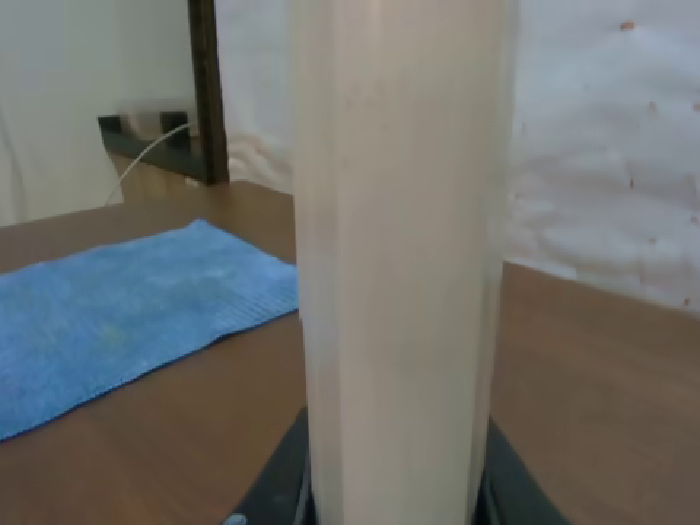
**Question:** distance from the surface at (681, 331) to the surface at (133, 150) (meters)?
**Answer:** 1.408 m.

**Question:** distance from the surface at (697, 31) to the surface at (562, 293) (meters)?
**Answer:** 0.253 m.

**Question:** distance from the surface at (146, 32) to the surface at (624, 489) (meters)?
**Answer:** 1.676 m.

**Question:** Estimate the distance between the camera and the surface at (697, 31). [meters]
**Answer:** 0.367 m.

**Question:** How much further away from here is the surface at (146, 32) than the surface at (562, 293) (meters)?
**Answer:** 1.032 m.

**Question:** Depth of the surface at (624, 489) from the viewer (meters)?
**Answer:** 0.253 m.

